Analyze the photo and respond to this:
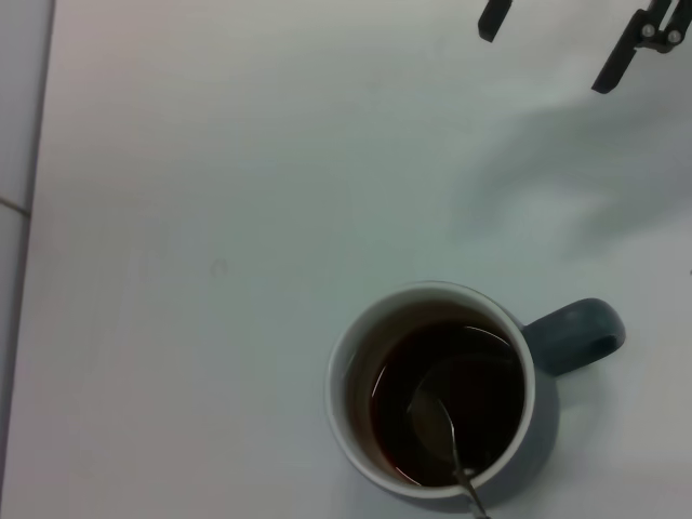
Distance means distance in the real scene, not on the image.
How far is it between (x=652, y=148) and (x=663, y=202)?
29 millimetres

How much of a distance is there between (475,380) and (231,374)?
133 millimetres

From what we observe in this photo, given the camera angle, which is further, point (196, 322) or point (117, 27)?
point (117, 27)

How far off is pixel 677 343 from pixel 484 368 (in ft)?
0.280

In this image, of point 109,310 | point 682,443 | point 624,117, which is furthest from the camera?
point 109,310

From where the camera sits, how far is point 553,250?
328 millimetres

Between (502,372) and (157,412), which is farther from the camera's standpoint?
(157,412)

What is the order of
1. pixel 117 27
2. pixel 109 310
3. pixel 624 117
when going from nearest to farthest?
pixel 624 117 < pixel 109 310 < pixel 117 27

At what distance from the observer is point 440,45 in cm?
38.3

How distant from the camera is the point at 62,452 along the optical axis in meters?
0.383

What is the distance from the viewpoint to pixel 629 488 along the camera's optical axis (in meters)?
0.288

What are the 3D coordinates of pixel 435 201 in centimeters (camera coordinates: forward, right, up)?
(35.6, 5.2, 3.3)

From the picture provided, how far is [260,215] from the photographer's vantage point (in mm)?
389

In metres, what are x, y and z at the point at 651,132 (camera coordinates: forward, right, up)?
(0.330, 0.155, 0.065)

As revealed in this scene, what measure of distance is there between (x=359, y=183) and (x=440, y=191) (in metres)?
0.047

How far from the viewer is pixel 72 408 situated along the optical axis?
39.0 cm

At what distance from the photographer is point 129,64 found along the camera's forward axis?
45.7cm

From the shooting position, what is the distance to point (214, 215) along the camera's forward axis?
0.399 meters

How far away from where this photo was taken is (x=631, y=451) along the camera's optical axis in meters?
0.292

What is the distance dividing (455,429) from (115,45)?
0.349 meters

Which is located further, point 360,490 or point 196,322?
point 196,322

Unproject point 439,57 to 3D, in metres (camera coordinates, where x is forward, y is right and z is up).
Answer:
(0.381, 0.058, 0.118)

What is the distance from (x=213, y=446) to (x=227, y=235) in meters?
0.121
